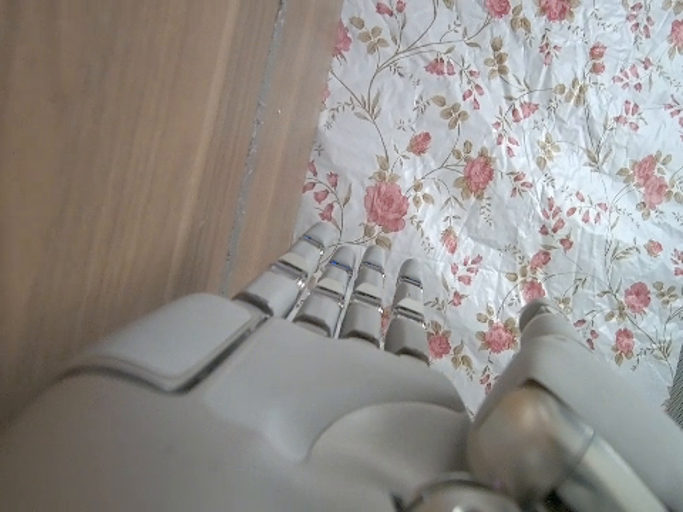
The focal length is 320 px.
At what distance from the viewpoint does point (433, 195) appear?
552 mm

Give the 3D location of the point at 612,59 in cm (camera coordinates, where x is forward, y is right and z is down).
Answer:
(54.4, 51.9, -35.0)

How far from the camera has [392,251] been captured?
546 millimetres

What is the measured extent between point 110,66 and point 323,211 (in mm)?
420

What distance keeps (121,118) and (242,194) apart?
5.52 inches

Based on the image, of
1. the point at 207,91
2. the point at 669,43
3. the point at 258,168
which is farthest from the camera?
the point at 669,43

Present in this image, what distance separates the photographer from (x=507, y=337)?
54.9 cm

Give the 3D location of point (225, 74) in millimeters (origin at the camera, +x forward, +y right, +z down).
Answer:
(212, -69, -103)

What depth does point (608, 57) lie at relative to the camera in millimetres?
544

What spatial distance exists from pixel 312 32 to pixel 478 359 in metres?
0.532

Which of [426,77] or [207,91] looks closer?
[207,91]

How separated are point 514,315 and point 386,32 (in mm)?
519

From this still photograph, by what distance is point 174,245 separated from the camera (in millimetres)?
198

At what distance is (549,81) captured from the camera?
546 mm

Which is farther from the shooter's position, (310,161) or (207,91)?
(310,161)

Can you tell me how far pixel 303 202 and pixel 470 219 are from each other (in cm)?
29.7

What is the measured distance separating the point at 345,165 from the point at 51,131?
45.4 cm

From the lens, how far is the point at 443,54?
1.798 ft

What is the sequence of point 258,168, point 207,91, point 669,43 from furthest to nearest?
point 669,43 > point 258,168 > point 207,91

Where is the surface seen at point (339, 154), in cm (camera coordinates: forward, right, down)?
(54.6, 0.1, -15.8)

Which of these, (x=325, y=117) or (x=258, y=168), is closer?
(x=258, y=168)

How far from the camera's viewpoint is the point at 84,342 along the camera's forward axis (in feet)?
0.481

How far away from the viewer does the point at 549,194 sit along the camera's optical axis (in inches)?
21.49
